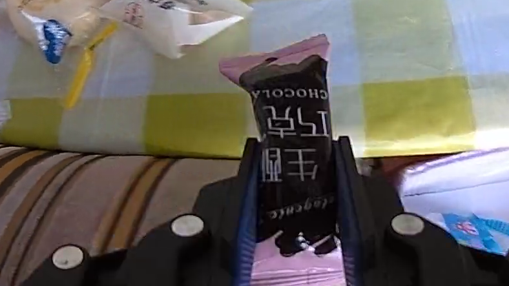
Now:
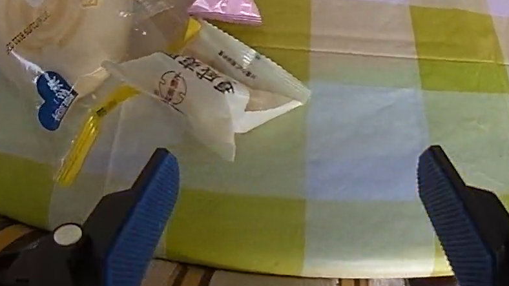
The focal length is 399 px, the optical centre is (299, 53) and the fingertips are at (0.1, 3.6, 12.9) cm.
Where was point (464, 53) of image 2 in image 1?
out of view
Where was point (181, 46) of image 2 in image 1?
out of view
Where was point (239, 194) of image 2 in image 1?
[197, 93]
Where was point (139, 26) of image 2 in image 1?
out of view
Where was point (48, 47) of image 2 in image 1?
[47, 4]
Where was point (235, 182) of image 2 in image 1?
[194, 84]
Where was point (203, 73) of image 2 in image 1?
out of view
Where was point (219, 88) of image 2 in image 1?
[163, 6]
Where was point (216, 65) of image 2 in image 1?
out of view
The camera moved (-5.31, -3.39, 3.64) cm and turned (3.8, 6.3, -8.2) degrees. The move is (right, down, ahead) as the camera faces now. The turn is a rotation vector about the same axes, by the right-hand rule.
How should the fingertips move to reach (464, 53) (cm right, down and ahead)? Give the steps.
Match in image 1: out of view, so can't triangulate
Depth ≈ 20.8 cm
Right of the camera ≈ 9.2 cm
Down from the camera ≈ 0.0 cm
Offset = (right, down, depth) - fingertips = (9.2, 0.0, 20.8) - (0.1, 3.6, 12.9) = (9.1, -3.6, 7.9) cm
Between the fingers? no
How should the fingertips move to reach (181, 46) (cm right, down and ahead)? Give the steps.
Match in image 1: out of view, so can't triangulate
Depth ≈ 17.3 cm
Right of the camera ≈ -5.3 cm
Down from the camera ≈ -0.3 cm
Offset = (right, down, depth) - fingertips = (-5.3, -0.3, 17.3) - (0.1, 3.6, 12.9) = (-5.4, -3.9, 4.4) cm
Between the fingers? no
